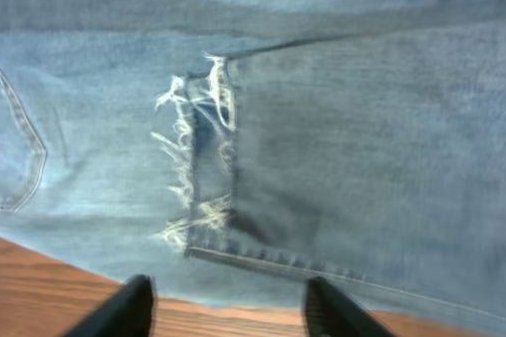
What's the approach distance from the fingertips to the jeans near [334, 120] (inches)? 5.4 inches.
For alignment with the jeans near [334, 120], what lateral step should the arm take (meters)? Right 0.069 meters.
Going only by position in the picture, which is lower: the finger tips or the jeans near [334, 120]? The finger tips.
